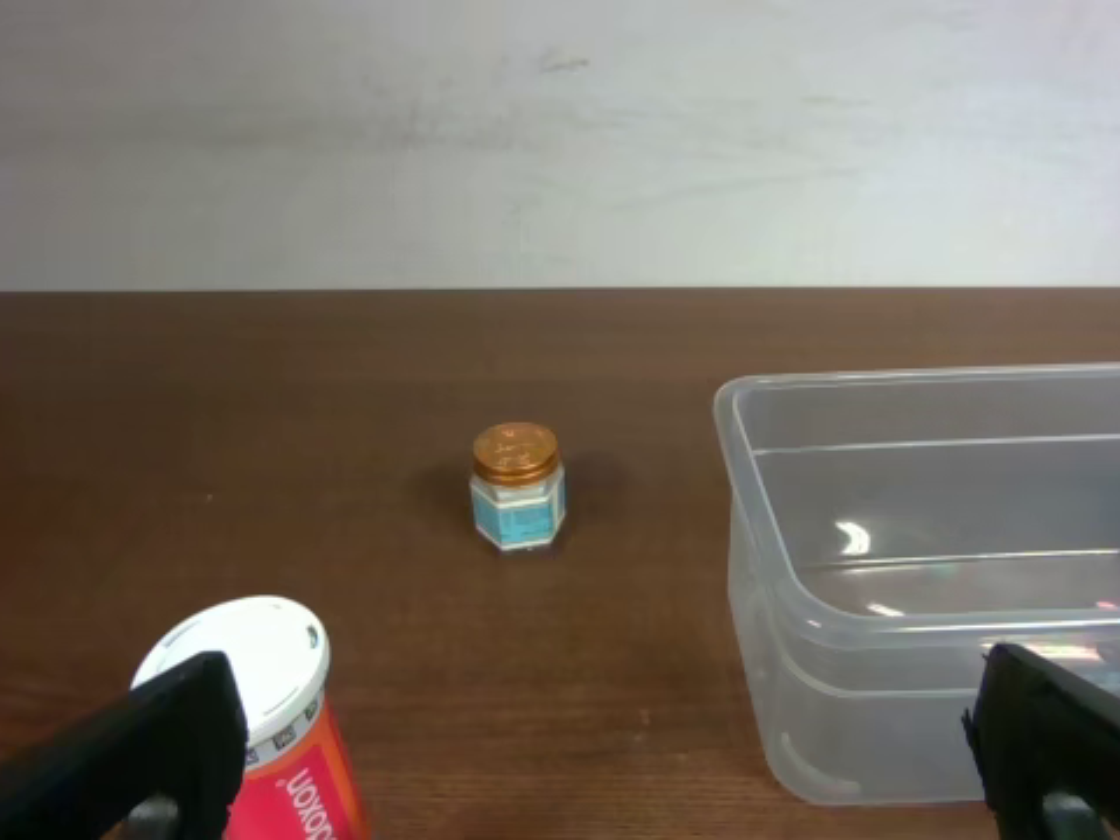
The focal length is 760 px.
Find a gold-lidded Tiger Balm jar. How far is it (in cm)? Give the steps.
Pixel: (516, 488)
Opposite edges: (518, 423), (518, 549)
Size in the image = 549 − 423 = 126 px
Physical size ≈ 5.9 cm
Distance = focal length × physical size ÷ size in the image = 760 × 5.9 ÷ 126 = 35.6 cm
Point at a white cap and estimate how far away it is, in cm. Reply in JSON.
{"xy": [264, 628], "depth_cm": 16.3}
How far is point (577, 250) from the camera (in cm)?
60.3
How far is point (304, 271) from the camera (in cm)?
61.3
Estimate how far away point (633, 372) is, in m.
0.505
